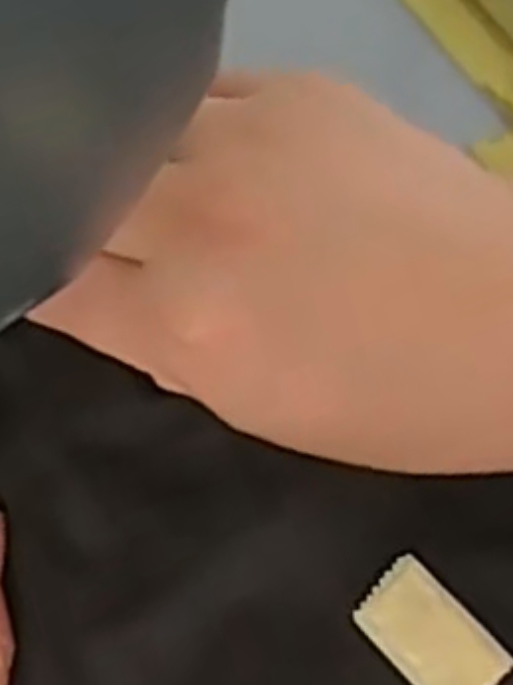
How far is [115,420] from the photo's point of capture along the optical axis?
10.50 inches

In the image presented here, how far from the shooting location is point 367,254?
0.743ft

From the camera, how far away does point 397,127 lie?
242 millimetres

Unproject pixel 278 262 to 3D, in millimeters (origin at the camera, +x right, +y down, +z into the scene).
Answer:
(4, -15, 221)

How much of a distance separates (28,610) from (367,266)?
0.336ft

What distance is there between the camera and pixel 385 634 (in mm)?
261

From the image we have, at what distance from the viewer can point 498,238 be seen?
242 millimetres

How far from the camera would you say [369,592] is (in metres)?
0.265

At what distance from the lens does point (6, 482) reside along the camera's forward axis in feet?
0.878

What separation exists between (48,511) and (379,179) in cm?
10.0

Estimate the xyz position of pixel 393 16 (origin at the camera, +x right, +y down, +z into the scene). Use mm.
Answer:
(35, -83, 304)

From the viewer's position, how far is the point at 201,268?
0.722ft

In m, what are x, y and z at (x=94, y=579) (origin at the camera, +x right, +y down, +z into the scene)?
(-0.034, 0.049, 0.262)

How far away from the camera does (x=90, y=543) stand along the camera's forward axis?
0.864ft
